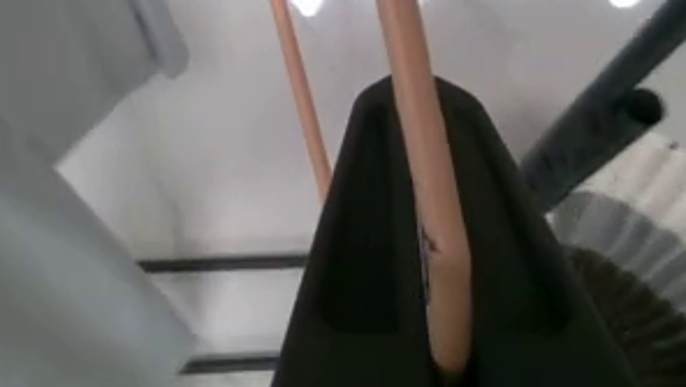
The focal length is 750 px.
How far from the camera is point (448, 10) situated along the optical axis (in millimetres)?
1339

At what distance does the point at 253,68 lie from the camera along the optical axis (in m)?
1.25

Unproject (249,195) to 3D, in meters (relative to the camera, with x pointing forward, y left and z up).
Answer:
(1.176, 0.148, -0.002)

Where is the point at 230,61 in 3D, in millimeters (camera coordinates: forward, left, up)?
(1246, 191, 225)

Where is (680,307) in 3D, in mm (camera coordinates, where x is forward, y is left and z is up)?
(1024, -460, -154)

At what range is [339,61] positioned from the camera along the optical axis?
4.185 ft

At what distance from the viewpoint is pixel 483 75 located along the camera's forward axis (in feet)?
4.28

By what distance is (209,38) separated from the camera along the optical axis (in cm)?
125.5

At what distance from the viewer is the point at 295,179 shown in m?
1.19

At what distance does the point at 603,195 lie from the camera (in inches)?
36.44

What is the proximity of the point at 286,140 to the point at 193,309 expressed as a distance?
0.30 metres

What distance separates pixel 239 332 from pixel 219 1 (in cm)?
56.8

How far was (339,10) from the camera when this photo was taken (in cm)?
130.7

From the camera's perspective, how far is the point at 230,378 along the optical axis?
1082mm

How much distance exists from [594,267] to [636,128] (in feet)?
2.16
